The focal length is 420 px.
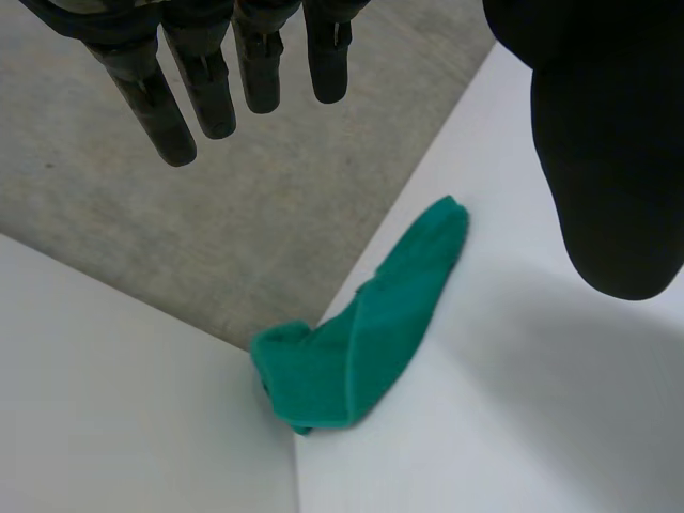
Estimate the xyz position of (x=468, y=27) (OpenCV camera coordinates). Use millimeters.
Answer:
(193, -358, 640)

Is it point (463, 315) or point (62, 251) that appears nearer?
point (463, 315)

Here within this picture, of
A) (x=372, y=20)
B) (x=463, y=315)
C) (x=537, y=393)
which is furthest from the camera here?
(x=372, y=20)

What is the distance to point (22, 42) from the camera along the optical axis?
0.55 m

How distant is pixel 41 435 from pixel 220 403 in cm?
20.7

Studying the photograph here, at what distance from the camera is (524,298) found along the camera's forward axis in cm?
29.9

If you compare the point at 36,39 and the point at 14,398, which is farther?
the point at 36,39

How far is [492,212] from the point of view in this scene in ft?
1.31

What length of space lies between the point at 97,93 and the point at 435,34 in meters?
0.50

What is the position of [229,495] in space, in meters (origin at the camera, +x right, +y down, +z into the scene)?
(-0.116, 0.240, 0.425)

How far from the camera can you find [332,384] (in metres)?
0.45

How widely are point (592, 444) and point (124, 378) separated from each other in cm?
47.6

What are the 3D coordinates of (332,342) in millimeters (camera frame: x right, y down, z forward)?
(-11, 92, 470)

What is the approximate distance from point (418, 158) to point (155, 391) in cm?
50.6

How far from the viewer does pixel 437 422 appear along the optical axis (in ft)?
1.05

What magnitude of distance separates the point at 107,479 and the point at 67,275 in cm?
35.3

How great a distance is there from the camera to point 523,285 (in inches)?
12.10

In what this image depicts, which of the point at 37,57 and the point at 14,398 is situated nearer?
the point at 14,398

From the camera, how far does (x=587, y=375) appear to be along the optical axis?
0.750 ft

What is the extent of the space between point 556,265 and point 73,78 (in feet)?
2.11

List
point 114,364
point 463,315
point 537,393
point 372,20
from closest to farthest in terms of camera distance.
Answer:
point 537,393 < point 463,315 < point 114,364 < point 372,20

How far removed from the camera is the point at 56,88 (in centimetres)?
57.3

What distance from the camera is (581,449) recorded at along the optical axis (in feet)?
0.70
